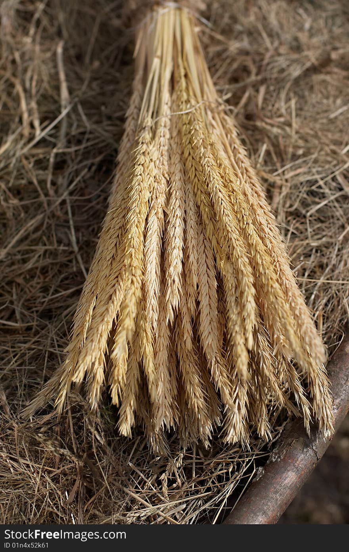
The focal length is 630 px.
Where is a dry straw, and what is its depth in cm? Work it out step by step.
Location: (191, 270)
Edges: (162, 8), (208, 442)
Size in pixels = sqrt((208 - 162)**2 + (442 - 8)**2) = 436 px
True size ~ 32.0 cm
Depth = focal length * true size / size in pixels = 630 * 32.0 / 436 = 46.2 cm
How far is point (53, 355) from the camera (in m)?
0.538
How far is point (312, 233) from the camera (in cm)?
59.8
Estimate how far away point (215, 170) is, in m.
0.482
